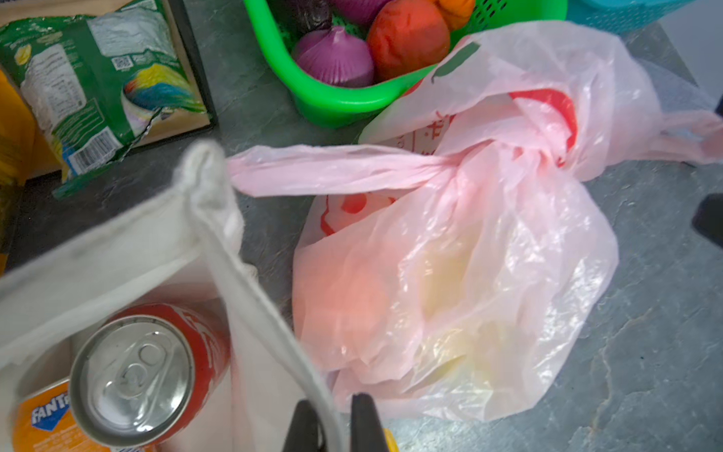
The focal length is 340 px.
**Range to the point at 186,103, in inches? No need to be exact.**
about 9 in

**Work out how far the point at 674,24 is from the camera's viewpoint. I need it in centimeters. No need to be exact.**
about 49 cm

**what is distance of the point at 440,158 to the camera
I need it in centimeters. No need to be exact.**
about 19 cm

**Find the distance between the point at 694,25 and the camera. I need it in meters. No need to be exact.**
about 0.49 m

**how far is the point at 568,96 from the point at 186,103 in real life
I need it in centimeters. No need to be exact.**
about 24 cm

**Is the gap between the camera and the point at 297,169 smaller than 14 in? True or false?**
true

